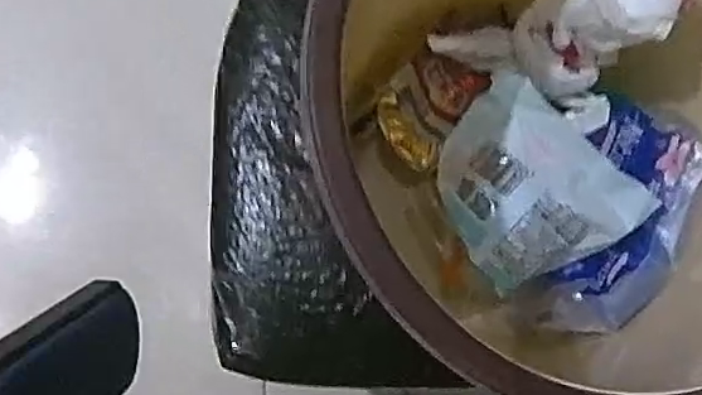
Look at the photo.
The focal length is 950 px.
A grasp on the pale blue wrapper at (540, 187) requires a jaw opening of about 9 centimetres.
